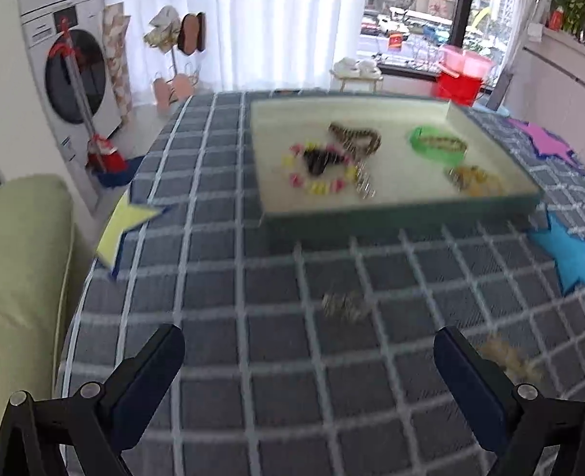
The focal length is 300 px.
Say the depth of the surface at (175, 229). [m] Answer in JSON. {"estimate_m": 0.234}
I want to know how far the surface at (284, 447) is from the camera. [m] Answer in JSON. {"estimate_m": 0.130}
Depth of the surface at (457, 35) from the viewer, in m? Answer in JSON. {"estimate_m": 1.465}
depth of the surface at (158, 118)
[m] Answer in JSON. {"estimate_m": 1.569}
Say the depth of the surface at (369, 315). [m] Answer in JSON. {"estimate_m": 0.183}
what is distance of the surface at (186, 320) to the camera
[m] Answer in JSON. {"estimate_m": 0.181}
